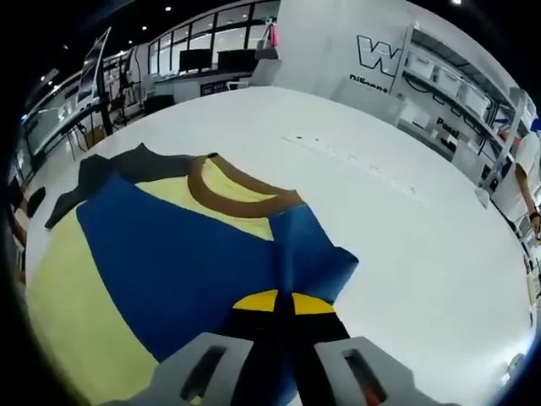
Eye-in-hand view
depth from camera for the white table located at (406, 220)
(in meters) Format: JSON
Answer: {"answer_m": 0.196}
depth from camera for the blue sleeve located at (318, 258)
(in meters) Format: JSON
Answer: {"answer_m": 0.133}
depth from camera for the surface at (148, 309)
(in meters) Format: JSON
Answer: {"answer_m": 0.084}
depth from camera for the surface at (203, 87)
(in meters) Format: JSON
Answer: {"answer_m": 1.489}
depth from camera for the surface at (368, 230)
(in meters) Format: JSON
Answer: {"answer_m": 0.175}
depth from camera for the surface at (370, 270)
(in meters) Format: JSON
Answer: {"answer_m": 0.142}
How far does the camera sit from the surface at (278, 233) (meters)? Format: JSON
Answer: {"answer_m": 0.146}
